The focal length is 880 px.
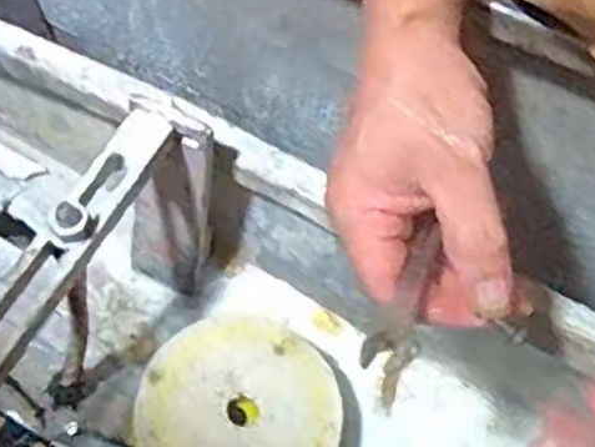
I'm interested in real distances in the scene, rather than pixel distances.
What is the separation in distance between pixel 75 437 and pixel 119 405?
0.109 ft

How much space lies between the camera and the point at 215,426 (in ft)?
1.734

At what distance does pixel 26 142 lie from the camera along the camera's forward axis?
0.637 meters

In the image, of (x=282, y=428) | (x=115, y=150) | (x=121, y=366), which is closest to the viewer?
(x=115, y=150)

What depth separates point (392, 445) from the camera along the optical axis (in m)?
0.570

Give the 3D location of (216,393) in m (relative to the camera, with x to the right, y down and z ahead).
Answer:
(-0.050, 0.101, 0.536)

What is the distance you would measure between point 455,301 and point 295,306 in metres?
0.235

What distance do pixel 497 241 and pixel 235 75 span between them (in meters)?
0.330

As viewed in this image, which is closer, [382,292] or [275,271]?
[382,292]

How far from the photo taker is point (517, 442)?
0.568 metres

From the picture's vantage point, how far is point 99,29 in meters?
0.678

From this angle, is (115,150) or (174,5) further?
(174,5)

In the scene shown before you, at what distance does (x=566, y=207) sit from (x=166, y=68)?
31.1 centimetres

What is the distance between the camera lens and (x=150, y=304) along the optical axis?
1.991 ft

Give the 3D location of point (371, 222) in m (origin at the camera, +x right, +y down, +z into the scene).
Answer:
(0.030, -0.001, 0.374)

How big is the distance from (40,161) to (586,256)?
38.7 cm

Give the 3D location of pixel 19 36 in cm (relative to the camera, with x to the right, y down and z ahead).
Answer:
(-17.3, -11.5, 52.7)

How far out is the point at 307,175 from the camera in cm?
50.0

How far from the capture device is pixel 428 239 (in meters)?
0.397

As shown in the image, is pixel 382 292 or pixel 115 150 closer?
pixel 382 292

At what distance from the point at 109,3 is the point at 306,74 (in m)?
0.166

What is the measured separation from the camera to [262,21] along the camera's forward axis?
1.822ft

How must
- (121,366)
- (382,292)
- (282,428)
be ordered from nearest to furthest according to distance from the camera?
(382,292) < (282,428) < (121,366)
